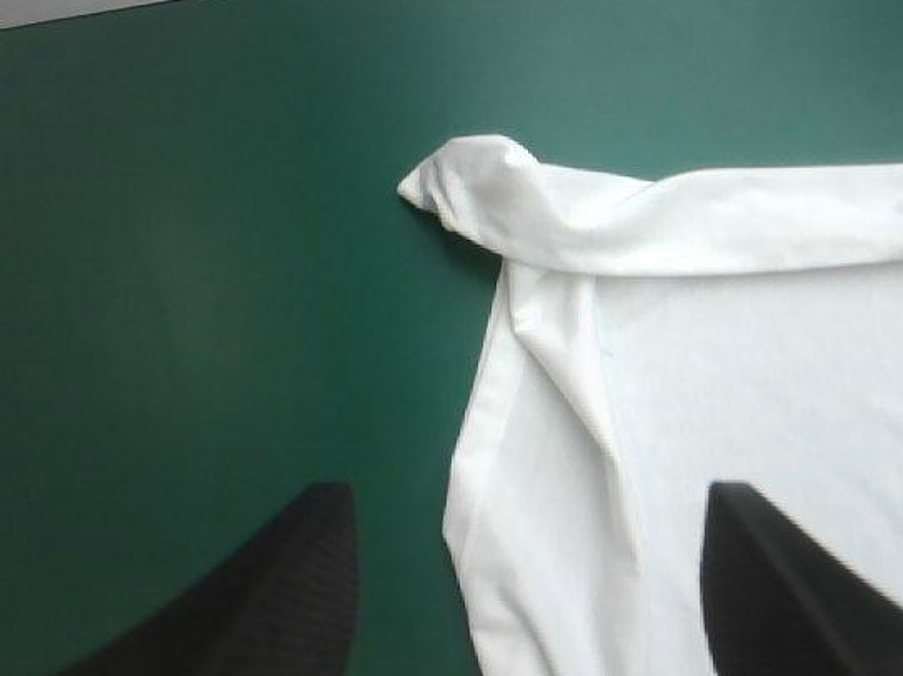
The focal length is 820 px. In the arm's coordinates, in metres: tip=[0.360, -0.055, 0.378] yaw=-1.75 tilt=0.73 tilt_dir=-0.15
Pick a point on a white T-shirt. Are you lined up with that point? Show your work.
White T-shirt: at (838, 338)
Going straight down, the gripper lands at: (554, 610)
Gap right in the picture ≈ 0.155 m
Gap up in the picture ≈ 0.132 m
Picture right, in the arm's axes = (cos(yaw), sin(yaw)) = (cos(-1.75), sin(-1.75)) = (-0.178, -0.984)
Picture up, in the arm's axes = (-sin(yaw), cos(yaw)) = (0.984, -0.178)
Move = gap right * picture right + gap up * picture up = 0.155 * (-0.178, -0.984) + 0.132 * (0.984, -0.178) = (0.102, -0.176) m
Goal = tip + move = (0.360, -0.055) + (0.102, -0.176) = (0.462, -0.231) m
Length of the move = sqrt(0.102^2 + (-0.176)^2) = 0.203 m
Lined up (within 0.02 m)? 0.203 >= 0.02, so no
